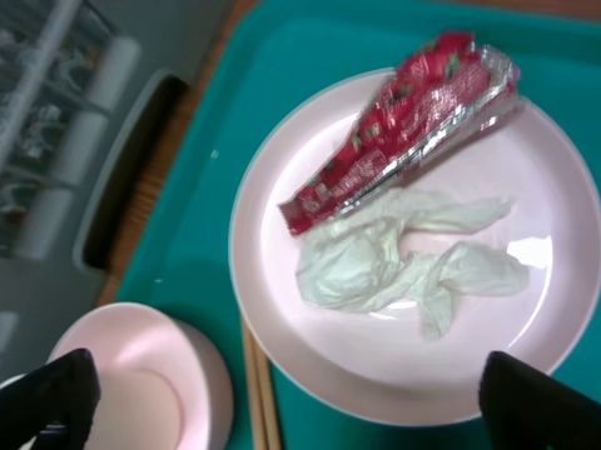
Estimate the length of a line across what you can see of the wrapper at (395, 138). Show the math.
Physical size ~ 4.3 cm
Endpoints: (373, 100), (416, 172)
Apparent size = sqrt((416 - 373)**2 + (172 - 100)**2) = 84 px
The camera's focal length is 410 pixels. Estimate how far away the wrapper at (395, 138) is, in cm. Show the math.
Distance = focal length * physical size / apparent size = 410 * 4.3 / 84 = 21.0 cm
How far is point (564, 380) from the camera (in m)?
0.189
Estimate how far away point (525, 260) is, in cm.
19.9
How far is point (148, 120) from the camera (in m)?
0.296
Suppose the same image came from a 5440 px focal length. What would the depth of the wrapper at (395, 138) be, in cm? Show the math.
Distance = focal length * physical size / apparent size = 5440 * 4.3 / 84 = 278.5 cm
